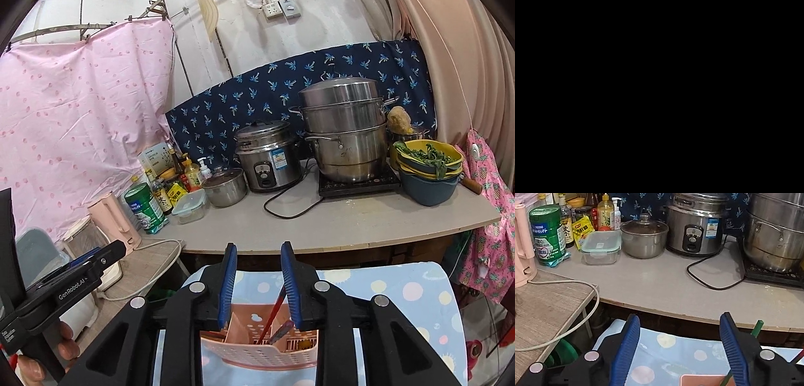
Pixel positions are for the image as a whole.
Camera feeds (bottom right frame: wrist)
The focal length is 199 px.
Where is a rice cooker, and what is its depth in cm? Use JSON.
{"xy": [698, 223], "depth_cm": 71.4}
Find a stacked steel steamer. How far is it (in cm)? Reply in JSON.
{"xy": [783, 223], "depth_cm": 57.2}
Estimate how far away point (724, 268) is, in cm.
75.5
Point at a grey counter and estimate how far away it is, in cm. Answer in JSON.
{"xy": [666, 288], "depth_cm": 60.4}
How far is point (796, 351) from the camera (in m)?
0.444
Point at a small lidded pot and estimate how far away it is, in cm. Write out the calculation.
Location: (644, 238)
Edge pixels: (621, 231), (666, 240)
Size in the image = √((666 - 621)² + (240 - 231)²) = 46 px
Real size ≈ 17.5 cm
Depth = focal length · real size / size in the image = 199 · 17.5 / 46 = 75.7 cm
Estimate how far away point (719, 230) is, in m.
0.768
